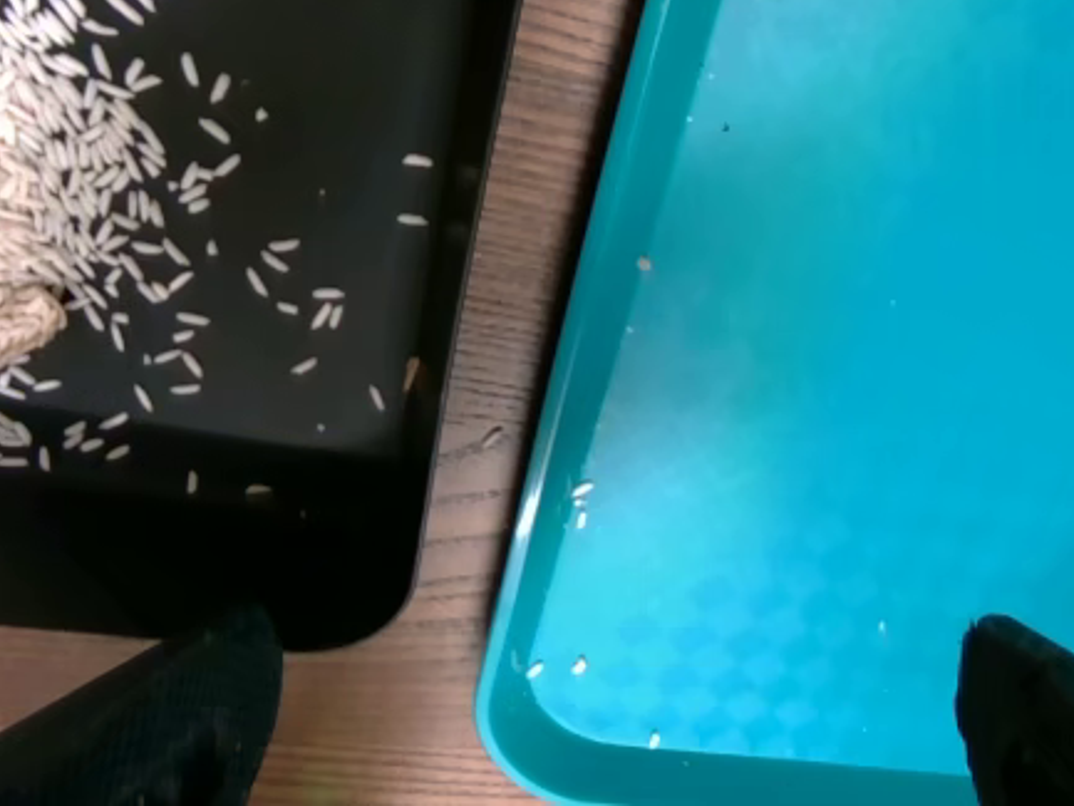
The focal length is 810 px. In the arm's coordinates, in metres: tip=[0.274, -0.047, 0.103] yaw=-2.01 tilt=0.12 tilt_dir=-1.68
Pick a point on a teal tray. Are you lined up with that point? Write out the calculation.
Teal tray: pixel (985, 358)
Where the gripper would land: (570, 334)
Error right in the image ≈ 0.110 m
Error up in the image ≈ -0.015 m
Image right, in the arm's axes = (cos(yaw), sin(yaw)) = (cos(-2.01), sin(-2.01)) = (-0.425, -0.905)
Image up, in the arm's axes = (-sin(yaw), cos(yaw)) = (0.905, -0.425)
Move = error right · image right + error up · image up = 0.110 · (-0.425, -0.905) + (-0.015) · (0.905, -0.425) = (-0.060, -0.093) m
New position = tip + move = (0.274, -0.047) + (-0.060, -0.093) = (0.214, -0.140) m
Length of the move = √((-0.060)² + (-0.093)²) = 0.111 m
Lined up (within 0.02 m)? 0.111 ≥ 0.02, so no
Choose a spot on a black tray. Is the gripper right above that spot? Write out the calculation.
Black tray: pixel (348, 11)
Where the gripper would land: (570, 334)
Error right in the image ≈ -0.044 m
Error up in the image ≈ 0.068 m
Image right, in the arm's axes = (cos(yaw), sin(yaw)) = (cos(-2.01), sin(-2.01)) = (-0.425, -0.905)
Image up, in the arm's axes = (-sin(yaw), cos(yaw)) = (0.905, -0.425)
Move = error right · image right + error up · image up = -0.044 · (-0.425, -0.905) + 0.068 · (0.905, -0.425) = (0.080, 0.011) m
New position = tip + move = (0.274, -0.047) + (0.080, 0.011) = (0.354, -0.036) m
Length of the move = √(0.080² + 0.011²) = 0.081 m
Lined up (within 0.02 m)? 0.081 ≥ 0.02, so no
